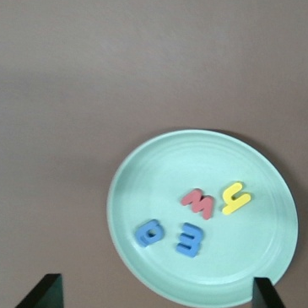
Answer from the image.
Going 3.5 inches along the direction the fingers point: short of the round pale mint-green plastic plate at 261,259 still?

Yes

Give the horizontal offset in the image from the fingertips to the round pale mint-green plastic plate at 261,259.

97 millimeters to the right

